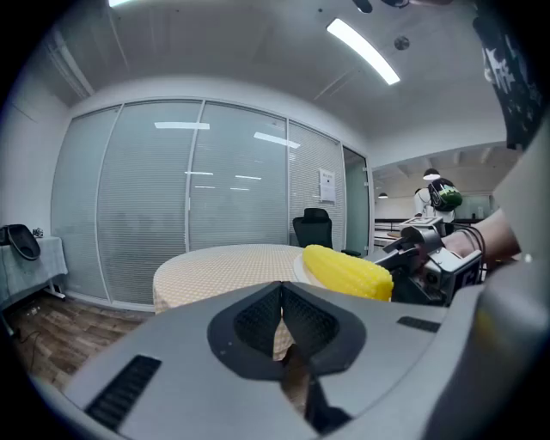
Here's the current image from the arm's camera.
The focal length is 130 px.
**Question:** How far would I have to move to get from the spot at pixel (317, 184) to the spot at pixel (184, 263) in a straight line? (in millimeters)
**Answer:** Roughly 1685 mm.

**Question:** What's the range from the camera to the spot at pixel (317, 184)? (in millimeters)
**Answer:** It's 1685 mm away.

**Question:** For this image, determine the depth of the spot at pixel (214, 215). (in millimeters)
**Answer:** Looks like 1184 mm.

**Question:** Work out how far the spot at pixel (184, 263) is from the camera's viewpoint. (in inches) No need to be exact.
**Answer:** 24 in, roughly.

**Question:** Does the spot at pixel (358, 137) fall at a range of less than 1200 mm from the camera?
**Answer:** No.

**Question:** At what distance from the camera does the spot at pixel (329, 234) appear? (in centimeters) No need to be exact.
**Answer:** I'd say 145 cm.

